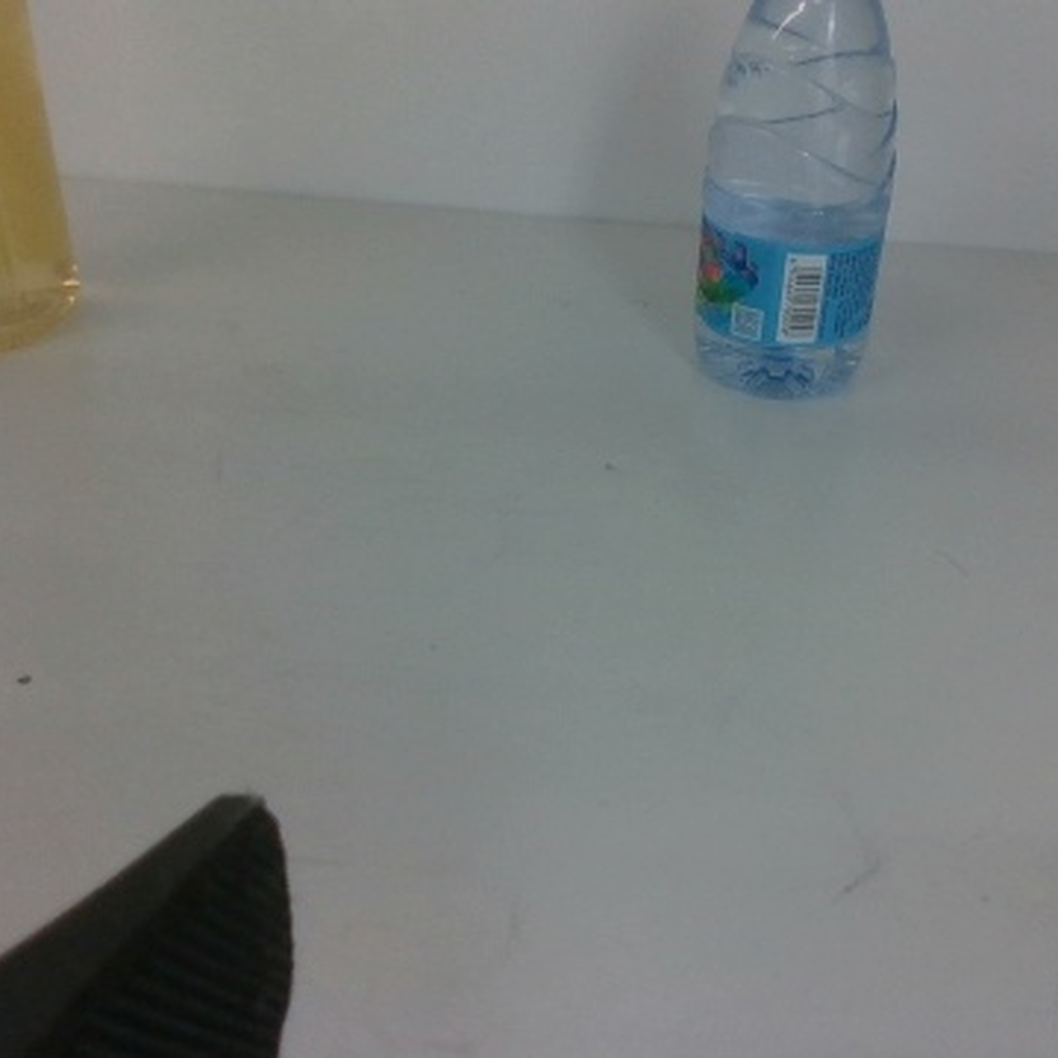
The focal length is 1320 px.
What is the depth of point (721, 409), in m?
0.47
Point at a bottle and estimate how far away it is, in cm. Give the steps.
Position in the image: (800, 166)
Edges: (703, 191), (888, 202)
Span in the image = √((888 - 703)² + (202 - 191)²) = 185 px
Actual span ≈ 6.3 cm
Distance from the camera = focal length × actual span / span in the image = 1320 × 6.3 / 185 = 45.0 cm
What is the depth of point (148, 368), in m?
0.48
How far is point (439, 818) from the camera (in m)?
0.30
